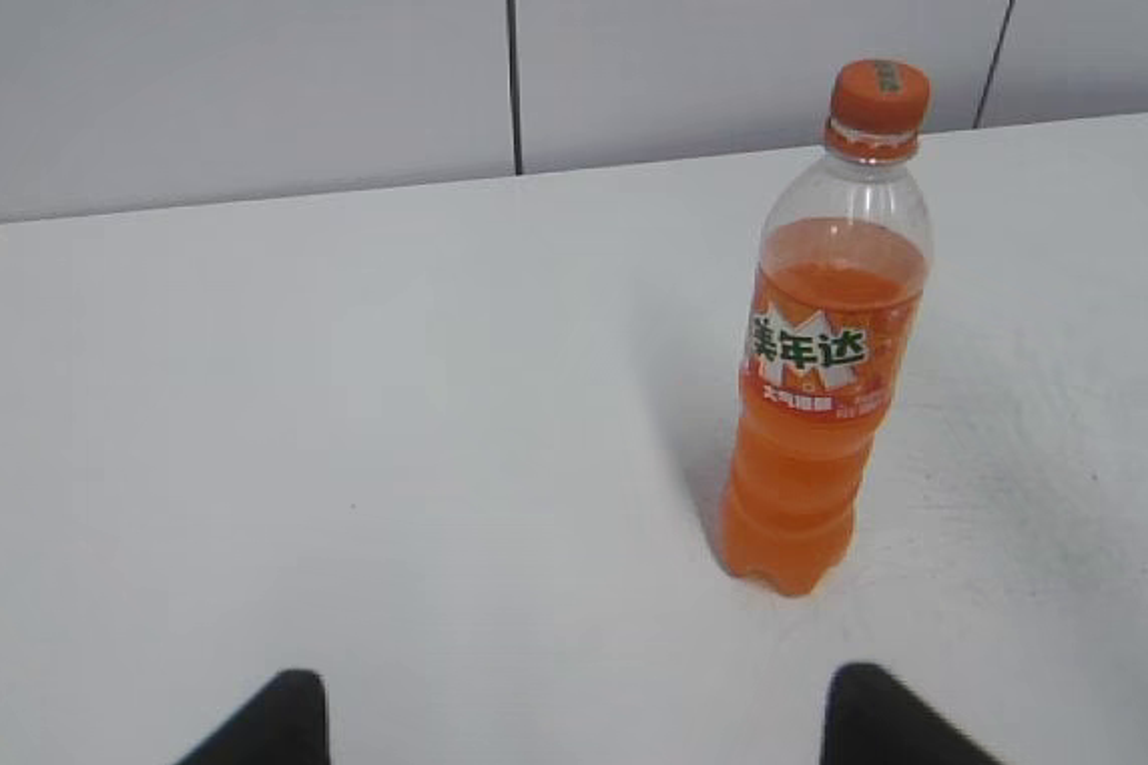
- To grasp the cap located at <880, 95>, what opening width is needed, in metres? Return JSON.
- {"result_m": 0.031}
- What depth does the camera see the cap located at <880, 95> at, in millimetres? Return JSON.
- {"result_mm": 318}
